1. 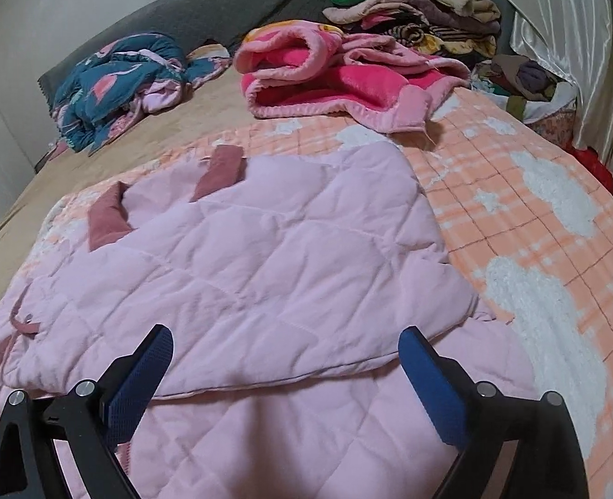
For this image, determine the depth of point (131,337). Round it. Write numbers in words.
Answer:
six inches
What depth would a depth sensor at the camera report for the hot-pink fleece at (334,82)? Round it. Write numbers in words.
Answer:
nineteen inches
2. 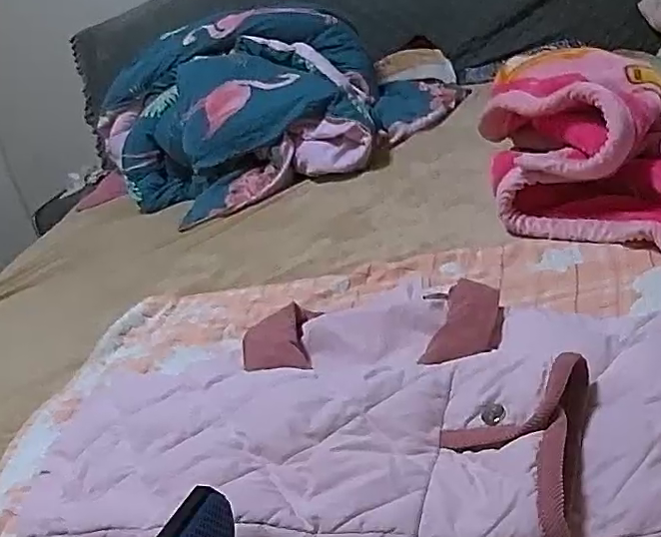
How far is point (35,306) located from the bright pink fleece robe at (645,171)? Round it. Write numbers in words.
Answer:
forty-five inches
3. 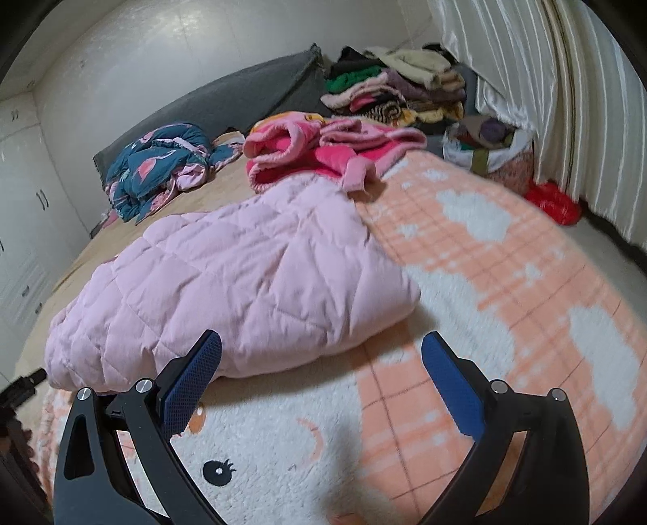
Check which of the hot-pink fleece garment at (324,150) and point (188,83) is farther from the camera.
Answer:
point (188,83)
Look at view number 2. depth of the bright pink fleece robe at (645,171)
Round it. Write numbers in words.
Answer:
twenty-five inches
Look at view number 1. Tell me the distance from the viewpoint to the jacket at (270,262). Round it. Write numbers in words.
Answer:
seven inches
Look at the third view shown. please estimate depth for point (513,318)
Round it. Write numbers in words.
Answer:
seven inches
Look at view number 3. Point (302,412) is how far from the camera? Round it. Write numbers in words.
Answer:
seven inches
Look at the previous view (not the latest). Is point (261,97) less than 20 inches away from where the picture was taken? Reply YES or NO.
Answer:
NO
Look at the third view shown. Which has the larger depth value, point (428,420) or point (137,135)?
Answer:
point (137,135)
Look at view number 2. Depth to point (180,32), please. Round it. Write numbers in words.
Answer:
sixty-seven inches
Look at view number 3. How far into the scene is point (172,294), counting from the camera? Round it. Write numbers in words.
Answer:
eight inches
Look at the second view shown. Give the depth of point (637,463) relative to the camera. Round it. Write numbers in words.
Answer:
eleven inches
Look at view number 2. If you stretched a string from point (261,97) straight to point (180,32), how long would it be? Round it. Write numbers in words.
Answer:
twenty-four inches
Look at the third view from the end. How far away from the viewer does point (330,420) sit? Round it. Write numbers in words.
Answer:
five inches
